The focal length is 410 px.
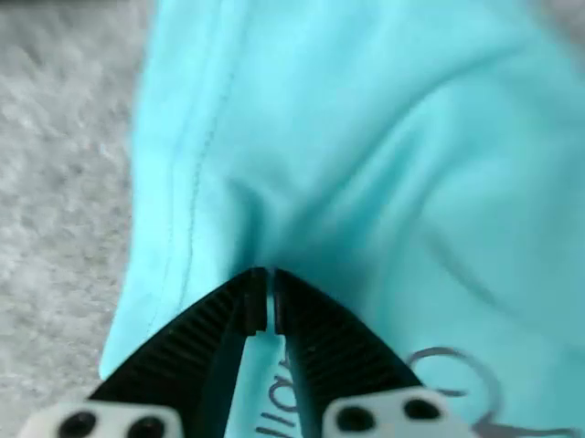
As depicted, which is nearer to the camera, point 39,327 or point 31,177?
point 31,177

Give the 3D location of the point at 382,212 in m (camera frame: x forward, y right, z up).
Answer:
(0.118, 0.029, 0.000)

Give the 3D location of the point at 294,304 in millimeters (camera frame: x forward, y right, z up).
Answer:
(112, 3, -24)

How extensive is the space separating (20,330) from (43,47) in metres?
0.109

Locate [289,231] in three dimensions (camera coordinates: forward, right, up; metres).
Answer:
(0.124, 0.002, -0.005)

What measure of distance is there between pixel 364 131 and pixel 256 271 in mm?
53

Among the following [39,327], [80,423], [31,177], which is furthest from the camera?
[39,327]

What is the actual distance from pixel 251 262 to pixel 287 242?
0.55 inches

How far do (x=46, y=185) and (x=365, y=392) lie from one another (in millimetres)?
100

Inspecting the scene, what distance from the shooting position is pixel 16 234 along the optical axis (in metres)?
0.129

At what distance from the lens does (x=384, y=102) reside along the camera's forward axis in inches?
3.96

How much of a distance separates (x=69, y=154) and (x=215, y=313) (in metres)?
0.058

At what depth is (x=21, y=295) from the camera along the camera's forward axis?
144 mm

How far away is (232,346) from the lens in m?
0.107

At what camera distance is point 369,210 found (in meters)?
0.118

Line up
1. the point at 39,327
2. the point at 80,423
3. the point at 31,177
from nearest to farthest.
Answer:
1. the point at 80,423
2. the point at 31,177
3. the point at 39,327

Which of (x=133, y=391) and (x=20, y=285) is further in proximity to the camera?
(x=20, y=285)

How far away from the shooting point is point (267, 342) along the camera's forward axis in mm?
139

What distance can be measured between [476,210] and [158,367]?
8.9 cm

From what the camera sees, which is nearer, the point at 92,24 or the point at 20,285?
the point at 92,24

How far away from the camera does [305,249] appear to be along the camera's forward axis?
0.418ft

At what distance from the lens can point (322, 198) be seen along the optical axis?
11.7 cm

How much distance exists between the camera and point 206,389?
0.275 feet
